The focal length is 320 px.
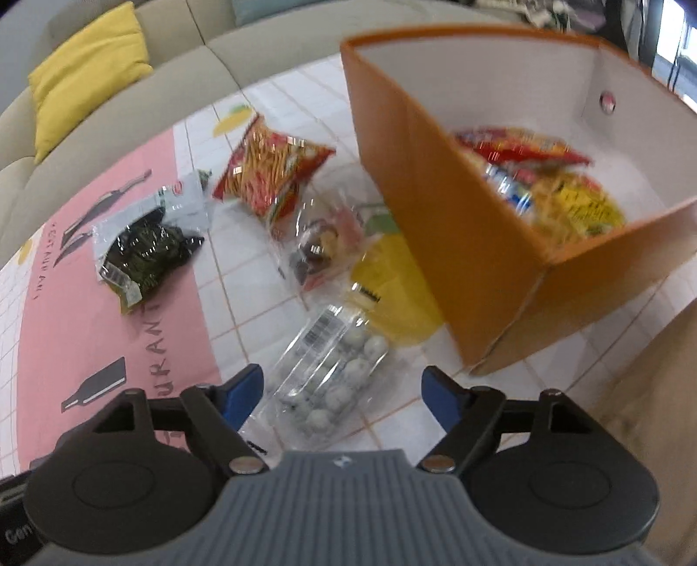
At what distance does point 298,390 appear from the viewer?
177 mm

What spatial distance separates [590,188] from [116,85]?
1.00m

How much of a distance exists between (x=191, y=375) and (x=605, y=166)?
0.42 meters

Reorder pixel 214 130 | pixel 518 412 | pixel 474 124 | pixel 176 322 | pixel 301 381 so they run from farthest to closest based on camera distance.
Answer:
pixel 214 130 > pixel 474 124 > pixel 176 322 > pixel 301 381 > pixel 518 412

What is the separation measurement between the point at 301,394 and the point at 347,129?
262mm

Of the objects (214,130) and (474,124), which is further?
(214,130)

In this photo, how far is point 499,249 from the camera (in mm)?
95

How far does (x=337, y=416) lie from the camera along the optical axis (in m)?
0.17

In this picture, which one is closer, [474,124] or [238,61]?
[474,124]

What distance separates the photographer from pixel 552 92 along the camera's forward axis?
0.782 feet

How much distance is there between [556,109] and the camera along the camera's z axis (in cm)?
25.8

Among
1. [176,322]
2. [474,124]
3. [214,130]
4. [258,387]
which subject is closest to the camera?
[258,387]

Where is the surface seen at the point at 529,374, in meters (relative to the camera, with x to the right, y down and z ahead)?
(0.109, 0.047, 0.165)

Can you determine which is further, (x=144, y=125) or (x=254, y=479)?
(x=144, y=125)

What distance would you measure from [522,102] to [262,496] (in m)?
0.36

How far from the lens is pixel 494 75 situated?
21.8 centimetres

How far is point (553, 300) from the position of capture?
3.92 inches

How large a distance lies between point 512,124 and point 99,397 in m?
0.46

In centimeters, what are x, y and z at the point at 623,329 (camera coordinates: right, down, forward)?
(19.2, 2.5, 16.2)

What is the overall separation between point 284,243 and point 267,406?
121 millimetres

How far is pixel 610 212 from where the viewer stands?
17.5 centimetres

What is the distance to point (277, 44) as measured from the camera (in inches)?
20.70

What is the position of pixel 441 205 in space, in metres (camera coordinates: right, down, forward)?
(0.042, -0.038, 0.132)
